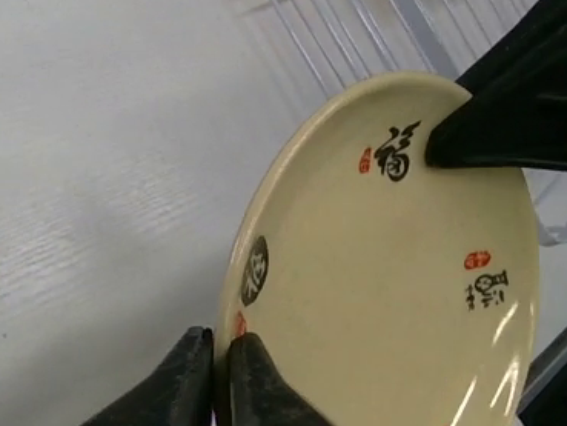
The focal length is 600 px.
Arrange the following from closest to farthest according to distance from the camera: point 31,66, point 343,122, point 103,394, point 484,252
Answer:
1. point 343,122
2. point 484,252
3. point 103,394
4. point 31,66

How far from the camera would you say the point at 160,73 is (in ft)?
1.141

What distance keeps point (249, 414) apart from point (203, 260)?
0.795 ft

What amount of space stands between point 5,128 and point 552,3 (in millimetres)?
237

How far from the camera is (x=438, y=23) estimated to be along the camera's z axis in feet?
1.686

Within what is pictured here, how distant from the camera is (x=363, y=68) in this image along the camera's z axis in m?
0.447

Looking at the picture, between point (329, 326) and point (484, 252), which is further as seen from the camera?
point (484, 252)

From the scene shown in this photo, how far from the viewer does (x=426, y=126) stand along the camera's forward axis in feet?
0.632

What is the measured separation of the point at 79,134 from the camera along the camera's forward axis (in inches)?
12.13

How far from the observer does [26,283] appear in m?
0.271

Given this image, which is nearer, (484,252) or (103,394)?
(484,252)

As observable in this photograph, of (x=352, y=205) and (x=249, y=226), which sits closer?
(x=249, y=226)

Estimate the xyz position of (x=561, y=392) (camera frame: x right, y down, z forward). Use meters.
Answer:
(0.218, 0.142, 0.470)

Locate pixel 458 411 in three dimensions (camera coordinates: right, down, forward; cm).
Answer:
(6.3, 7.2, 21.4)

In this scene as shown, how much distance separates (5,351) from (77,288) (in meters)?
0.044

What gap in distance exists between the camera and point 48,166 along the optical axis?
11.57 inches

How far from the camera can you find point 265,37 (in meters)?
0.402

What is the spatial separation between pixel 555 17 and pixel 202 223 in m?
0.201

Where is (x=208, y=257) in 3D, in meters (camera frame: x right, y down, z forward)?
(-0.042, 0.025, 0.329)

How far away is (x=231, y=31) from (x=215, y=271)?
0.156 m

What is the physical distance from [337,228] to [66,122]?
18.8 cm

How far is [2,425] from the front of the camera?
246 millimetres

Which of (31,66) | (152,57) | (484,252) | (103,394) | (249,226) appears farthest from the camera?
(152,57)
